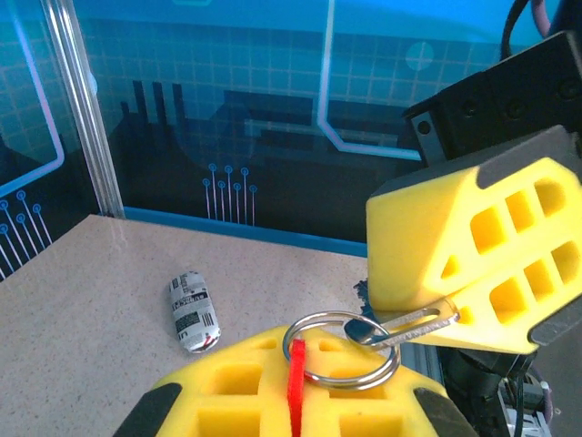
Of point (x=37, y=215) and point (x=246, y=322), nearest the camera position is point (x=246, y=322).
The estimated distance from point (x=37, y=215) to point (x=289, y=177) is 0.505 m.
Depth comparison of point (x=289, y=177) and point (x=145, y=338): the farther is point (x=289, y=177).
